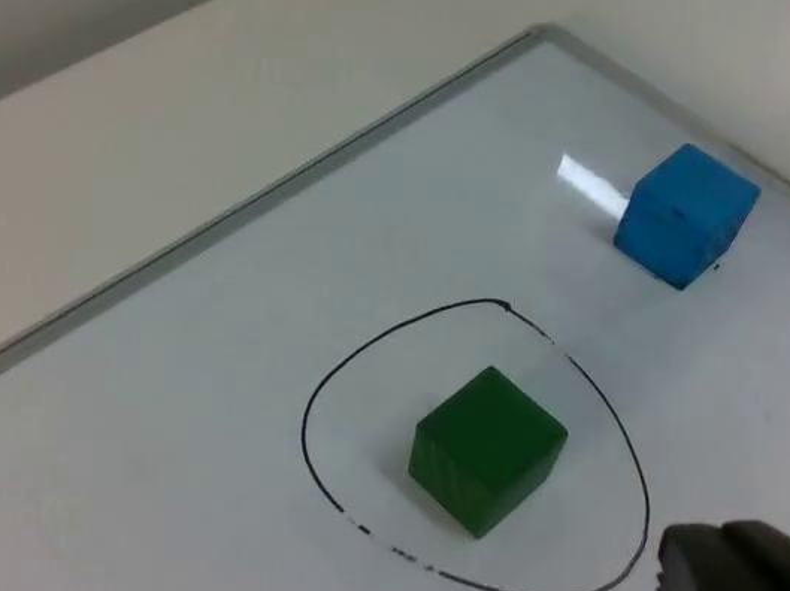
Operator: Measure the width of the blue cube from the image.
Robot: Approximately 0.064 m.
